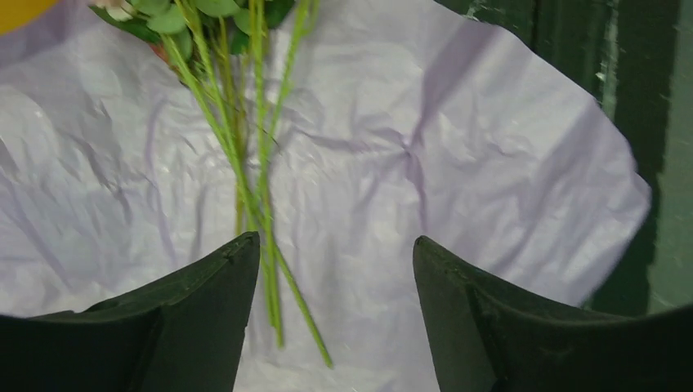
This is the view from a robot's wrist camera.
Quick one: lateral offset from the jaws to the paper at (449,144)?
8.7 cm right or so.
